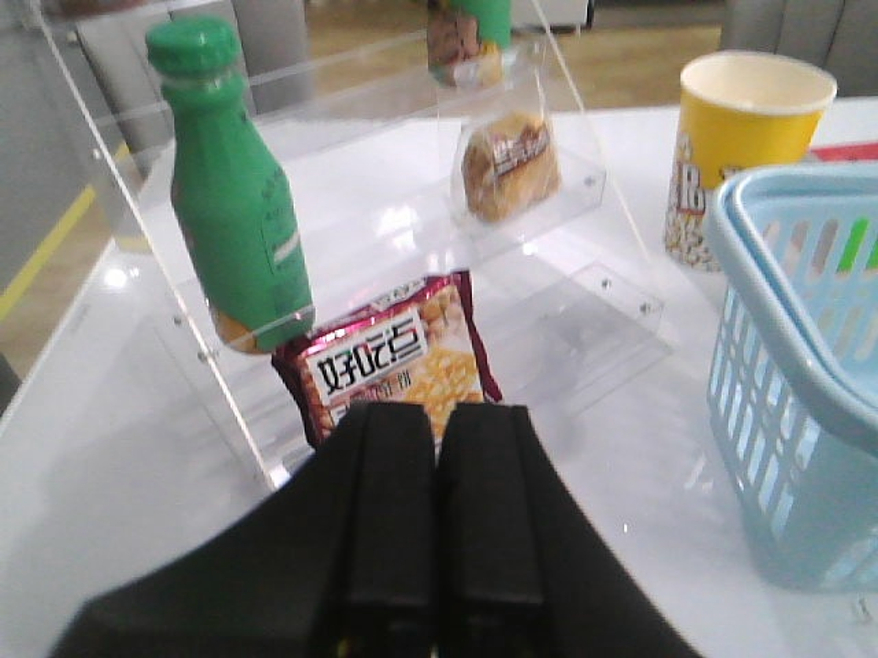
Input: To move the pale blue basket near (x=790, y=232) toward the frame edge it is already nearest, should the wrist yaw right or left?
Output: left
Input: Suppose the picture is rotated 270 degrees counterclockwise. Is the pale blue basket near (x=790, y=232) then in the top or bottom half?
Output: bottom
